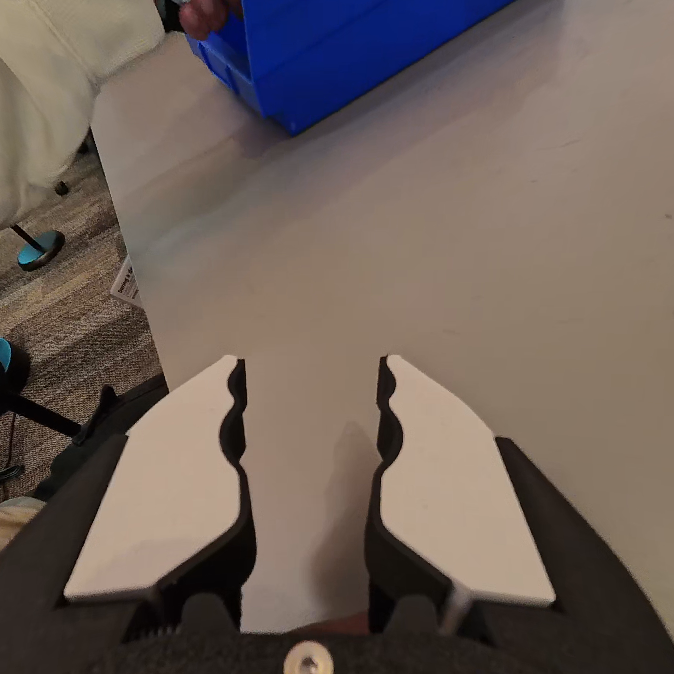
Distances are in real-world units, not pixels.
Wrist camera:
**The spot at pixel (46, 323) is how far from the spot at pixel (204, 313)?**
About 1.714 m

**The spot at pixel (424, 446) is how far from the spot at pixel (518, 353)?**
About 0.121 m

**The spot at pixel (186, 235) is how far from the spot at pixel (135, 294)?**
About 0.481 m

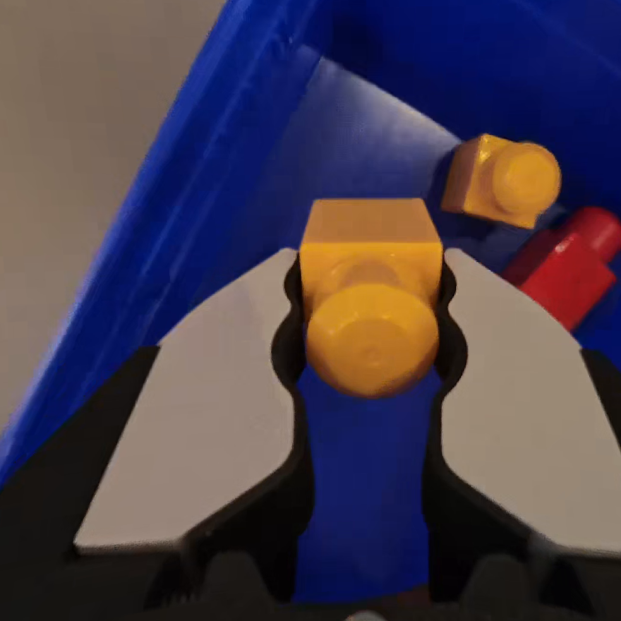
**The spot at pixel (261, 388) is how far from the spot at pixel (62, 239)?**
About 0.189 m

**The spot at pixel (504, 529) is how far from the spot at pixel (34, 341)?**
About 0.238 m

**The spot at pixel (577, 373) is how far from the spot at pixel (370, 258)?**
About 0.048 m

